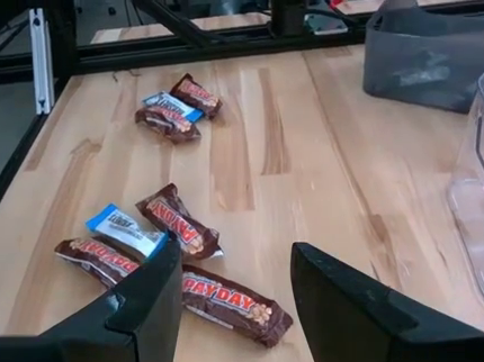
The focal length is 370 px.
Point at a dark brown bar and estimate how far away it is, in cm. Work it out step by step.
Pixel: (230, 304)
Edges: (223, 325), (241, 285)
Span in the image = √((241 − 223)² + (325 − 285)²) = 44 px
True span ≈ 3.3 cm
Distance = focal length × true span / span in the image = 370 × 3.3 / 44 = 27.8 cm
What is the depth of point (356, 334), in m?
0.070
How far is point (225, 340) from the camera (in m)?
0.264
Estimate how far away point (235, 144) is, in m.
0.422
